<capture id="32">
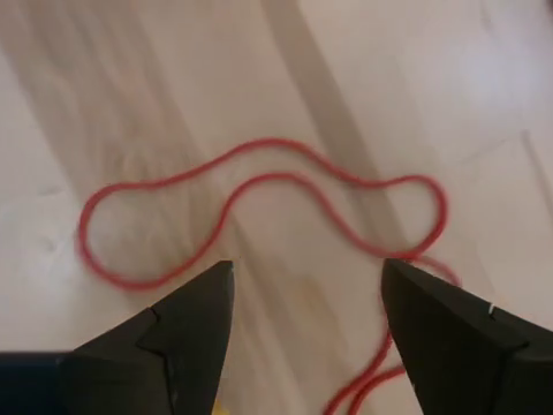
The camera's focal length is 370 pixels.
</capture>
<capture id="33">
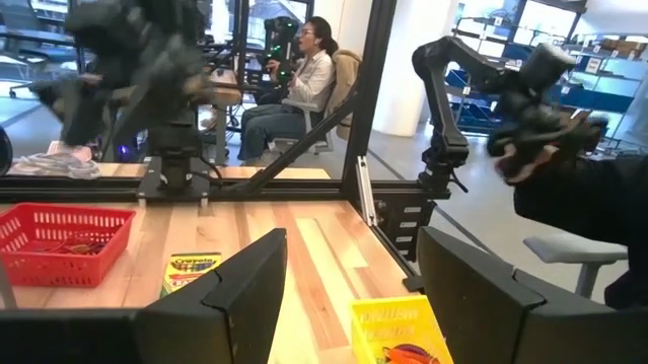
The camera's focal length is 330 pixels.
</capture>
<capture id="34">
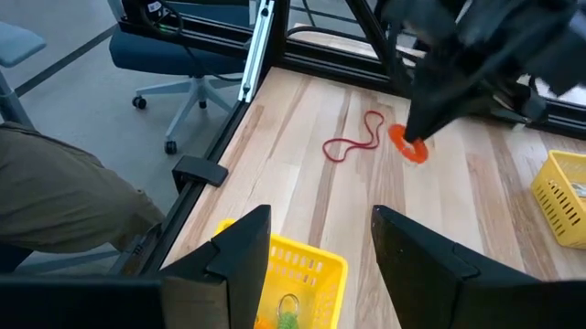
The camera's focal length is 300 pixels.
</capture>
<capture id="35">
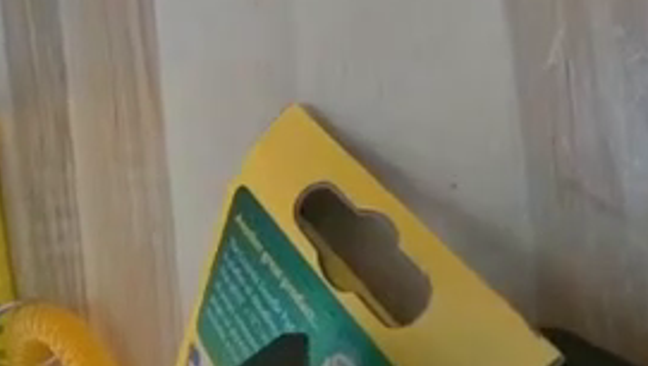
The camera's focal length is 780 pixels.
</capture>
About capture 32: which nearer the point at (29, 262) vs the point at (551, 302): The point at (29, 262)
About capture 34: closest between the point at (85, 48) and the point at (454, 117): The point at (454, 117)
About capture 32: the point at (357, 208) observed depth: 0.148 m
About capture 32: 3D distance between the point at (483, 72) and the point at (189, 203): 0.135 m
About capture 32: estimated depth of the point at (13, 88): 0.127 m
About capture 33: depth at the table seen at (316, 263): 0.521 m
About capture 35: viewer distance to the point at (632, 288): 0.090 m
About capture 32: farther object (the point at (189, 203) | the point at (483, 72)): The point at (483, 72)
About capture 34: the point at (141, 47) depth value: 1.052 m
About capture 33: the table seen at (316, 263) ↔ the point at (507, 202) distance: 3.294 m
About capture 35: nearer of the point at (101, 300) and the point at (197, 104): The point at (197, 104)
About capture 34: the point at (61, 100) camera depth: 1.577 m
